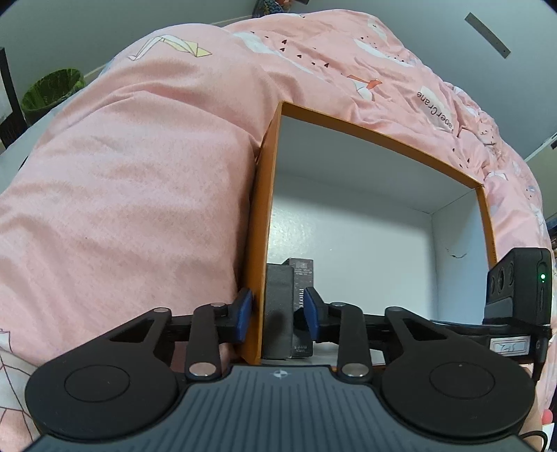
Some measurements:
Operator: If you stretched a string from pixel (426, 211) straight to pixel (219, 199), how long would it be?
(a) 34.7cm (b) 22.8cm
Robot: (a) 34.7cm
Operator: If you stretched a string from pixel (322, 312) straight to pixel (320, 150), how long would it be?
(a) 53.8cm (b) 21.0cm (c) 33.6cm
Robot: (b) 21.0cm
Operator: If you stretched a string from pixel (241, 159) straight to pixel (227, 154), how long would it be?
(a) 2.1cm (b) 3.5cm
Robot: (a) 2.1cm
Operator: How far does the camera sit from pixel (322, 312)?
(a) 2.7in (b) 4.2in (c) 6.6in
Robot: (b) 4.2in
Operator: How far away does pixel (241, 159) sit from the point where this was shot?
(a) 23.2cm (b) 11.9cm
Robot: (a) 23.2cm
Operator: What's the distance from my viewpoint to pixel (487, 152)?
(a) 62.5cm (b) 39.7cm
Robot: (a) 62.5cm
